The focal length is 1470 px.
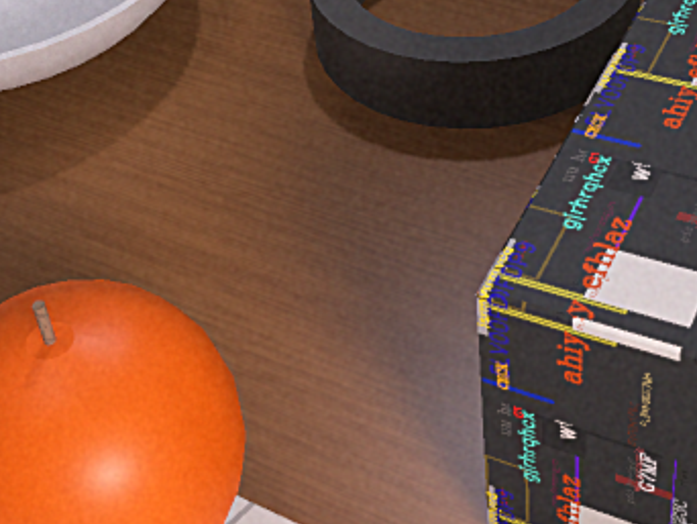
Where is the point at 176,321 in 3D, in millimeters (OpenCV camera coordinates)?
(-35, 12, 301)

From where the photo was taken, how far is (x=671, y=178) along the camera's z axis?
287 millimetres

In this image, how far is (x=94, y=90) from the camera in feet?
1.462

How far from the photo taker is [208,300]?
1.242 ft

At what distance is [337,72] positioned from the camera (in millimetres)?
431

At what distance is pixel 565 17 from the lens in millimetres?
410

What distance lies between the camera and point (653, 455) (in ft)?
0.919

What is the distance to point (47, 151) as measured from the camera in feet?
1.400

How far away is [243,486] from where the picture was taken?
0.337 m

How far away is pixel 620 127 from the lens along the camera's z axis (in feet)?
0.980
